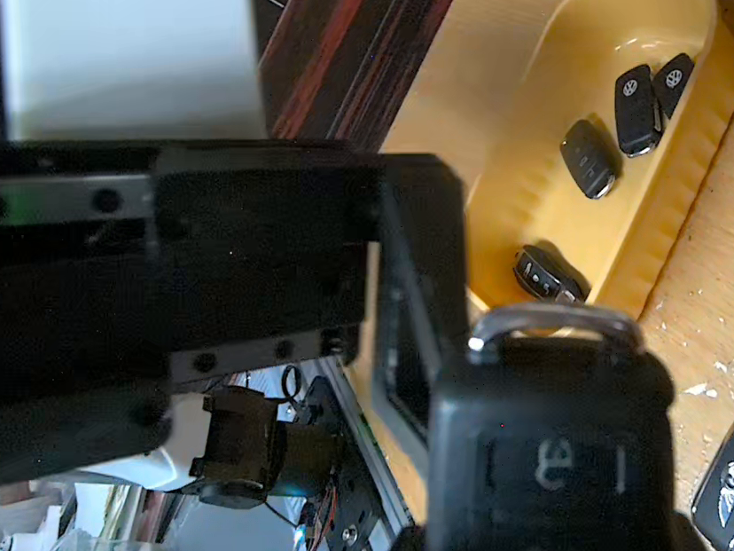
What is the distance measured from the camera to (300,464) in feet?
2.018

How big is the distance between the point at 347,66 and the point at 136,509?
2.068 feet

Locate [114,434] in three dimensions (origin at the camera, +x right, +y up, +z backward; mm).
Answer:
(-50, -30, -148)

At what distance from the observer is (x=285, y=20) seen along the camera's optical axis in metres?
0.763

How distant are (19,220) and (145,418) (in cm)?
4.6

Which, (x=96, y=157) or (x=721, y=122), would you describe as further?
(x=721, y=122)

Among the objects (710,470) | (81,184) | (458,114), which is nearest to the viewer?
(81,184)

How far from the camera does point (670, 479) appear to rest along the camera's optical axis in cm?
7.3

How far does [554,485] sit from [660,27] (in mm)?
420

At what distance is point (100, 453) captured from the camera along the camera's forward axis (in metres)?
0.148

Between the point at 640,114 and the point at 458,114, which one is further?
the point at 458,114

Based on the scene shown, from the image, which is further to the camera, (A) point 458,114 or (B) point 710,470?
(A) point 458,114

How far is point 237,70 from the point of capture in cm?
14.0

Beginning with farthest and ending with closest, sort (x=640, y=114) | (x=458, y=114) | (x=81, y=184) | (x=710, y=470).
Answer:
1. (x=458, y=114)
2. (x=640, y=114)
3. (x=710, y=470)
4. (x=81, y=184)

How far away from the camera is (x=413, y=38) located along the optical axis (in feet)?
2.677

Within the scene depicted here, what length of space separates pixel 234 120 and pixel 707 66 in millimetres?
283

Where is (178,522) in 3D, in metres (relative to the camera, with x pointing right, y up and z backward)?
(-0.244, -0.316, -0.969)

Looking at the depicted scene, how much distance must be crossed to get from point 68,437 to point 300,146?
7.3cm

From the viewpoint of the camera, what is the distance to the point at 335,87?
0.819 meters

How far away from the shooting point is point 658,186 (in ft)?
1.049

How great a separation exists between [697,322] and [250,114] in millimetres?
301

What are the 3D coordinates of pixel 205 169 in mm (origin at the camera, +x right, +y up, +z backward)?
(-33, 22, -140)

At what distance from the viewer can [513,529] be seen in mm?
78
